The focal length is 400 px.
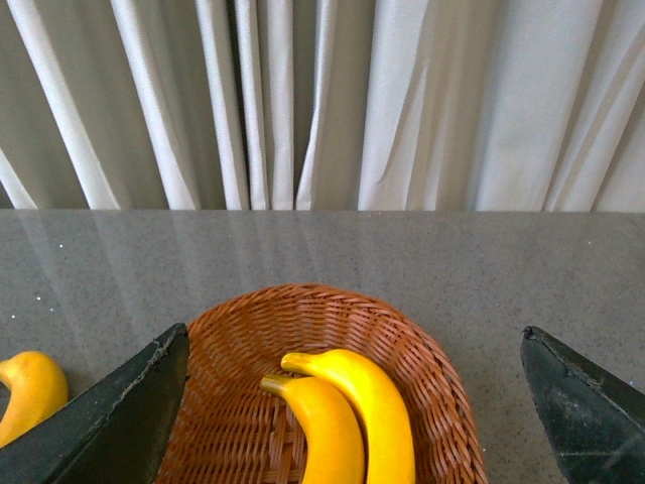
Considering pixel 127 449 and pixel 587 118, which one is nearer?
pixel 127 449

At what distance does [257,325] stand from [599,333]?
0.349m

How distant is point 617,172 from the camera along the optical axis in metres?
0.593

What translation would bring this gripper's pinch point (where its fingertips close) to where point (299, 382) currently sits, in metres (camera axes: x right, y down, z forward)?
(-0.026, 0.085, 0.216)

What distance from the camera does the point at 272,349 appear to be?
1.218 feet

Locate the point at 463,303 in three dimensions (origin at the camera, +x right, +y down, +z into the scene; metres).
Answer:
(0.159, 0.064, 0.454)

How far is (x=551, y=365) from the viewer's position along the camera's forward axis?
0.288ft

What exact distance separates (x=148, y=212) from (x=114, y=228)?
0.202 ft

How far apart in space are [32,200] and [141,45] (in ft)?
1.074

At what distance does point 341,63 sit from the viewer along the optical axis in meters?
0.518

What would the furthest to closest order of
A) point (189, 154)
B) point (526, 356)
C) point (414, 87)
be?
1. point (189, 154)
2. point (414, 87)
3. point (526, 356)

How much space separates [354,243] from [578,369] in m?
0.479

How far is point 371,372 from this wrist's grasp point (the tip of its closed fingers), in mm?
227

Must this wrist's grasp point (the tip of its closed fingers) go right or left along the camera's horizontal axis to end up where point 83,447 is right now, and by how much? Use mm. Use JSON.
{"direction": "left", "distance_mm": 45}

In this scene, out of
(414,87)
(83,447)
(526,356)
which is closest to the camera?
(83,447)

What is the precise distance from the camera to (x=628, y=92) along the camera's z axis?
1.651ft

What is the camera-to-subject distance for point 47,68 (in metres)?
0.518

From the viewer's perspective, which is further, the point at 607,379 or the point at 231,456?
the point at 231,456

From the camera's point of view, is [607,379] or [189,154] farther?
[189,154]

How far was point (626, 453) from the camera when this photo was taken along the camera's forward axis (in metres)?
0.070

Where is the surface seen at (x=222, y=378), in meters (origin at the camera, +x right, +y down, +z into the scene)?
(-0.087, 0.114, 0.345)

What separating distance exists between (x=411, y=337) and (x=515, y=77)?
1.263 feet

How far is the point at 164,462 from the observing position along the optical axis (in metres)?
0.283

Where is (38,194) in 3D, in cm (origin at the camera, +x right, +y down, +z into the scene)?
(-46.0, -8.5, 64.4)

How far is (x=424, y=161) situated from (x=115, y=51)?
0.460 meters

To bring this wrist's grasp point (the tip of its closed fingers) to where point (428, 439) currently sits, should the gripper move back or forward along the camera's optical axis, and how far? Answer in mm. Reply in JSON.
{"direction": "forward", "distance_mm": 183}

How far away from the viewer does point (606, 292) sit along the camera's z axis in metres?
0.465
